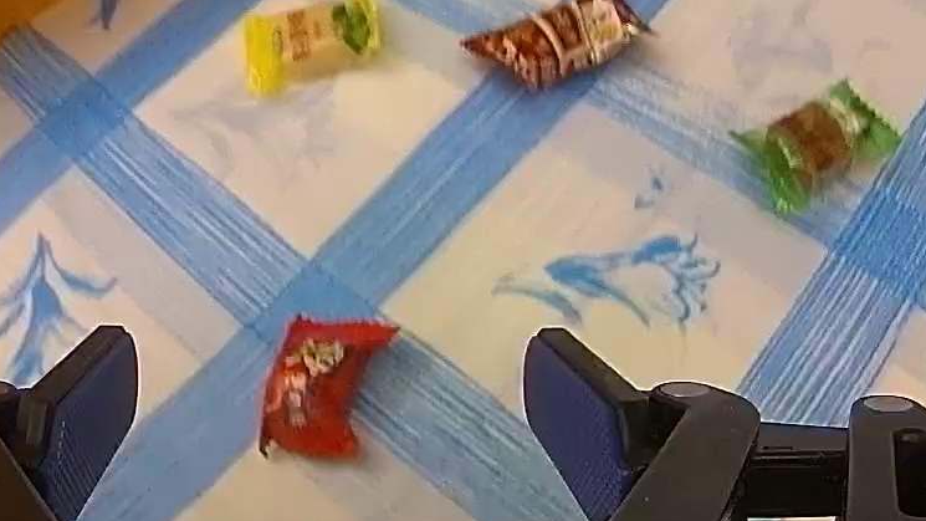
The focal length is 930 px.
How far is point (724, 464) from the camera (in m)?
0.076
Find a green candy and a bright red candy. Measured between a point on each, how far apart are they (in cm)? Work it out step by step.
Green candy: at (815, 141), depth ≈ 22.4 cm
Bright red candy: at (322, 386), depth ≈ 21.8 cm
Difference in the image plane ≈ 14.3 cm
Depth difference = 22.4 − 21.8 = 0.6 cm
Distance = √(difference in the image plane² + depth difference²) = √(14.3² + 0.6²) = 14.3 cm
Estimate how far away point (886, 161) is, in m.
0.228
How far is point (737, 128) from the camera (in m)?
0.248
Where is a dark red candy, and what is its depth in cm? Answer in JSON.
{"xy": [558, 31], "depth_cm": 26.4}
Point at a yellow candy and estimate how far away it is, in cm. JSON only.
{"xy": [312, 41], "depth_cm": 29.2}
